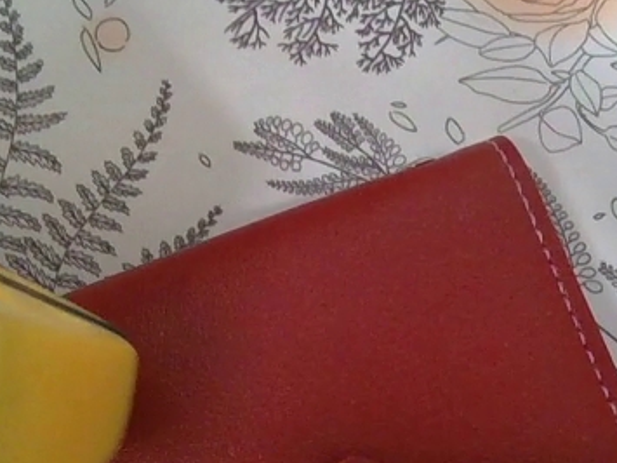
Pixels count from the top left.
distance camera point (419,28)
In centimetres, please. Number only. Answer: 13.9
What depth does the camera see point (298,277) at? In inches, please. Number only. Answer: 4.5
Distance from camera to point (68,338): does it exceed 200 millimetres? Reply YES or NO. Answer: NO
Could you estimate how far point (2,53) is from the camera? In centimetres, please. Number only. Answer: 14.2
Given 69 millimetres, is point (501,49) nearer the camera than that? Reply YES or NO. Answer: NO
